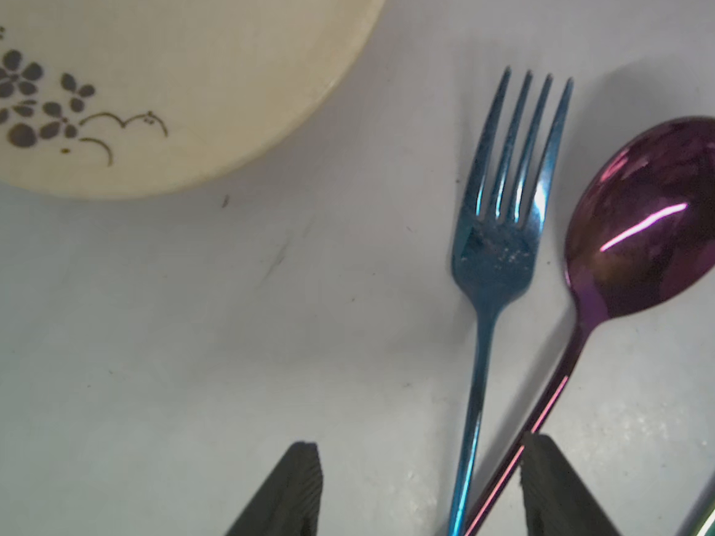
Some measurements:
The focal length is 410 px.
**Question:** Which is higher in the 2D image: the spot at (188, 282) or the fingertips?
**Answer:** The spot at (188, 282)

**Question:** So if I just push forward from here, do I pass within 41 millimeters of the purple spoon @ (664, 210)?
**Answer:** No

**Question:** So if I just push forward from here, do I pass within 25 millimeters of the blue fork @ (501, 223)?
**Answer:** No

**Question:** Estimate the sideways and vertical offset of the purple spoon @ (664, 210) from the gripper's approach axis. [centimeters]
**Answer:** right 7.0; up 4.2

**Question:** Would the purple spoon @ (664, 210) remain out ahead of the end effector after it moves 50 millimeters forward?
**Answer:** No

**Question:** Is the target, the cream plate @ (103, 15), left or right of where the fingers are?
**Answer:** left

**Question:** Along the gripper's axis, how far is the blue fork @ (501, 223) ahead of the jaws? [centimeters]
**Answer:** 4.0

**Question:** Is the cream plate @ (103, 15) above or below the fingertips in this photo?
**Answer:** Above

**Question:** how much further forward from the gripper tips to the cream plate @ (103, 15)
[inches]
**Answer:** 2.4

